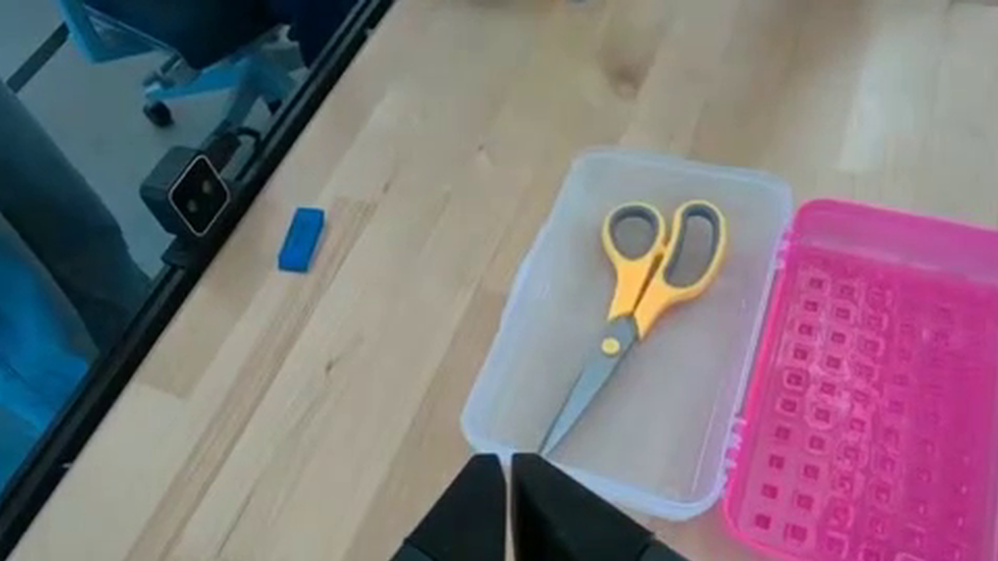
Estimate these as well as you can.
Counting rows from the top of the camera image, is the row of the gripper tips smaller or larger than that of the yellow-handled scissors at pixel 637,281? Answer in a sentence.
The row number is larger for the gripper tips.
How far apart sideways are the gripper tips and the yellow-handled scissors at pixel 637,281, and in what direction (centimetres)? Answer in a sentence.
The lateral move that lines the hand up with the yellow-handled scissors at pixel 637,281 is 10.3cm to the right.
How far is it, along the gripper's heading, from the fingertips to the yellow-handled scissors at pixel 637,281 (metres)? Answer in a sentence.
Ignoring sideways offset, the yellow-handled scissors at pixel 637,281 is ahead of the fingertips along the gripper's pointing direction by 0.304m.
